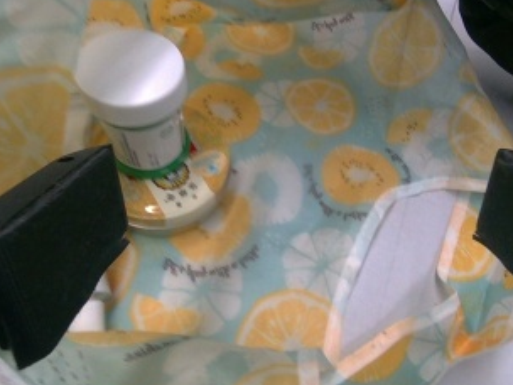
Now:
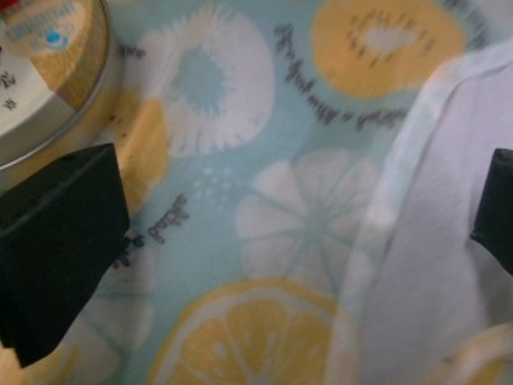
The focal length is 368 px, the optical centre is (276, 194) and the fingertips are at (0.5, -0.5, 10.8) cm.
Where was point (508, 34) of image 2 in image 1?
[421, 177]
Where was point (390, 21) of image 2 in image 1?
[362, 165]
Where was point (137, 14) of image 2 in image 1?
[233, 151]
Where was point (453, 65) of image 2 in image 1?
[393, 191]
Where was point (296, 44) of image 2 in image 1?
[314, 174]
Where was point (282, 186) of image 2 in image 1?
[305, 245]
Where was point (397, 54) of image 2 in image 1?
[364, 183]
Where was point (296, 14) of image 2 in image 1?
[314, 159]
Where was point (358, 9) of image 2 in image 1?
[345, 158]
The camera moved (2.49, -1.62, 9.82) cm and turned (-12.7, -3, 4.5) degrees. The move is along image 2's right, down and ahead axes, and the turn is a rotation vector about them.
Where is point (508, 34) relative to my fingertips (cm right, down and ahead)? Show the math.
Match in image 1: (421, 177)
Lens distortion: small
Corrected for the turn = (421, 177) rotated by (12.7, 3, -4.5) degrees = (445, 79)
Shift in x = 445 − 508 = -63 px
Pixels from centre = 445 − 276 = 169 px
Depth = (focal length × move right − pixels from centre × move ahead) ÷ shift = (368 × 2.49 − 169 × 9.82) ÷ (-63) = (916.32 − 1659.58) ÷ (-63) = -743.26 ÷ (-63) = 11.8 cm
Right of the camera = (x − centre x) × depth ÷ focal length = (508 − 276) × 11.8 ÷ 368 = 7.4 cm
Down from the camera = (y − centre y) × depth ÷ focal length = (34 − 194) × 11.8 ÷ 368 = -5.1 cm
Offset = (right, down, depth) − fingertips = (7.4, -5.1, 11.8) − (0.5, -0.5, 10.8) = (6.9, -4.6, 1.0) cm
Is that point where the fingertips would close? no
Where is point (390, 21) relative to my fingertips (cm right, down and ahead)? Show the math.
Match in image 1: (362, 165)
Lens distortion: small
Corrected for the turn = (362, 165) rotated by (12.7, 3, -4.5) degrees = (381, 71)
Shift in y = 71 − 21 = 50 px
Pixels from centre = 71 − 194 = -123 px
Depth = (focal length × move down − pixels from centre × move ahead) ÷ shift = (368 × (-1.62) − (-123) × 9.82) ÷ 50 = (-596.16 − (-1207.86)) ÷ 50 = 611.7 ÷ 50 = 12.2 cm
Right of the camera = (x − centre x) × depth ÷ focal length = (390 − 276) × 12.2 ÷ 368 = 3.8 cm
Down from the camera = (y − centre y) × depth ÷ focal length = (21 − 194) × 12.2 ÷ 368 = -5.7 cm
Offset = (right, down, depth) − fingertips = (3.8, -5.7, 12.2) − (0.5, -0.5, 10.8) = (3.3, -5.2, 1.4) cm
Is that point where the fingertips would close? no
